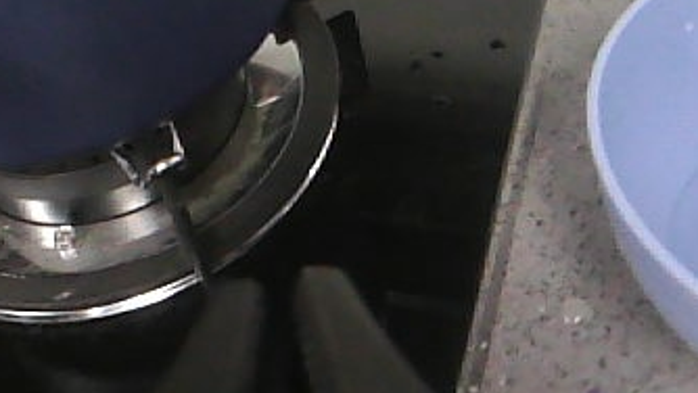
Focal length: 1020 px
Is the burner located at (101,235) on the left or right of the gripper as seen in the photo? Should be left.
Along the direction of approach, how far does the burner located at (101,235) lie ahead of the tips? 20 cm forward.
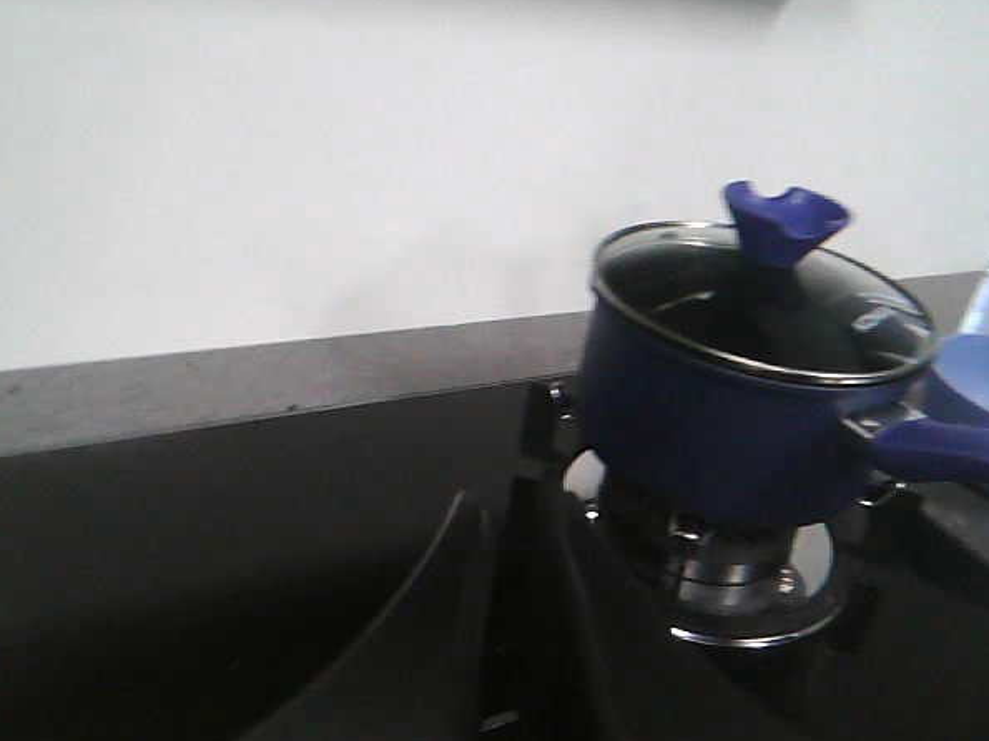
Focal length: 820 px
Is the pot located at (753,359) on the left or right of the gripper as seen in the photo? Should be right.
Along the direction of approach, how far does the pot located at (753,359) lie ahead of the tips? 21 cm forward.
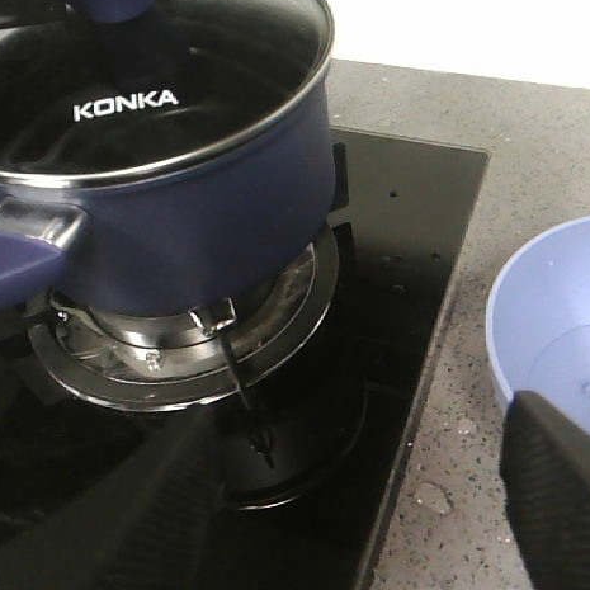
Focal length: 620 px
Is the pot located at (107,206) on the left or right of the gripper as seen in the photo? Should be left.
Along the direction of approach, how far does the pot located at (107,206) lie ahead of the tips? 11 cm forward.
